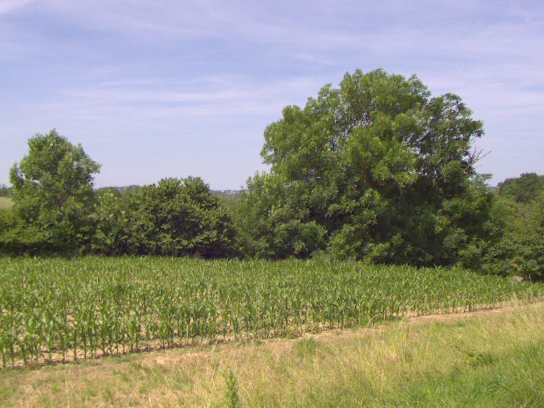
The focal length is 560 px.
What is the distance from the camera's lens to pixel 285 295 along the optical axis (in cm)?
1489

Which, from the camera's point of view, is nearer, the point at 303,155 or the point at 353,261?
the point at 353,261

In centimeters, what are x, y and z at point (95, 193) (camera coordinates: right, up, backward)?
(-904, 54, -2781)

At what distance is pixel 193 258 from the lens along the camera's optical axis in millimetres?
28521

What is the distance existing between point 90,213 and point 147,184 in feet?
11.5

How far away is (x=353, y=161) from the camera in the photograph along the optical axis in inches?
1286

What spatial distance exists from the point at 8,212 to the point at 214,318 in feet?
55.2

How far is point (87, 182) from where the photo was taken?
94.7ft

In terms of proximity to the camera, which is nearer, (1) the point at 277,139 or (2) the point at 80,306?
(2) the point at 80,306

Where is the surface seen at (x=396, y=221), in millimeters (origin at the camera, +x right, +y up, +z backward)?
(7229, -1014, -34015)

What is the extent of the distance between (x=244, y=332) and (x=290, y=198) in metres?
20.3

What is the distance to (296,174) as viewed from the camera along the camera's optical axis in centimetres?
3446

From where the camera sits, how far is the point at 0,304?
11365mm

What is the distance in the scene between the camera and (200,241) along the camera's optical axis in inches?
1142

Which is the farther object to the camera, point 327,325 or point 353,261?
point 353,261

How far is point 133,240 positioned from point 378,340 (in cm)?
1734

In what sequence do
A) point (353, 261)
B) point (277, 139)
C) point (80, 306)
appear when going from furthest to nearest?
1. point (277, 139)
2. point (353, 261)
3. point (80, 306)

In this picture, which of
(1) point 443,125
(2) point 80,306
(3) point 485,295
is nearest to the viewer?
(2) point 80,306

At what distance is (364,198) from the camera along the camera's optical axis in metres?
31.6

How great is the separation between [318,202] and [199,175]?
6.85 metres

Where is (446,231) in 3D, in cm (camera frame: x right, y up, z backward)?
(1045, -165, -3528)

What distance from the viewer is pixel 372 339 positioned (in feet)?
41.4

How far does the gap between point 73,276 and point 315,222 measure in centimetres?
1643
